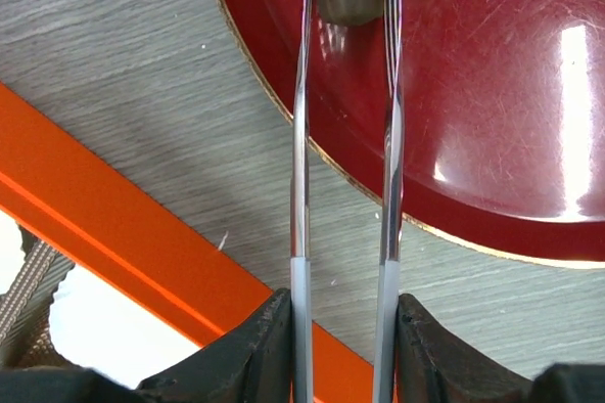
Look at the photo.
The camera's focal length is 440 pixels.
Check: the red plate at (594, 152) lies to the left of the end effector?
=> No.
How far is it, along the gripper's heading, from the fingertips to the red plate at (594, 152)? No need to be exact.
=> Approximately 0.07 metres.
